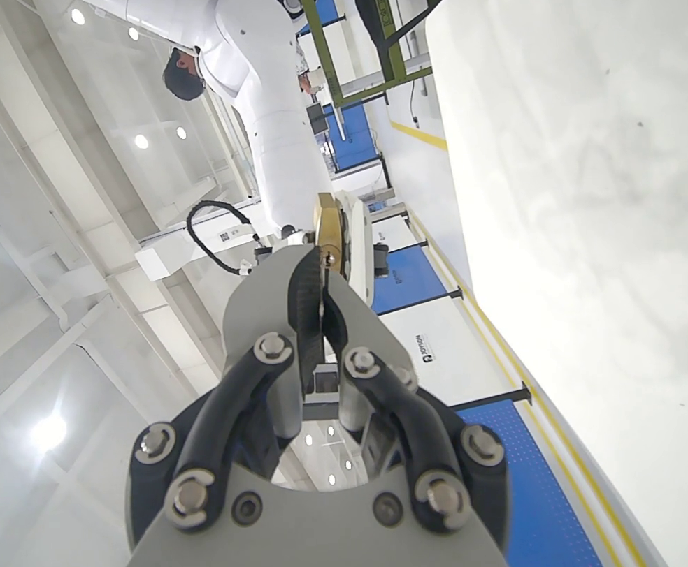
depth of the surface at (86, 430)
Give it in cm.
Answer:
The surface at (86, 430) sits about 292.8 centimeters away.
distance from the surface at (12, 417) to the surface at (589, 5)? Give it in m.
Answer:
It's about 3.741 meters.
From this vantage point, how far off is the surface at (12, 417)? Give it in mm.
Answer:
Depth: 2370 millimeters.
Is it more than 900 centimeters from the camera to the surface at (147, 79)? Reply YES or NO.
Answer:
NO
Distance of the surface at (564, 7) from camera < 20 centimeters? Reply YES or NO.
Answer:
NO
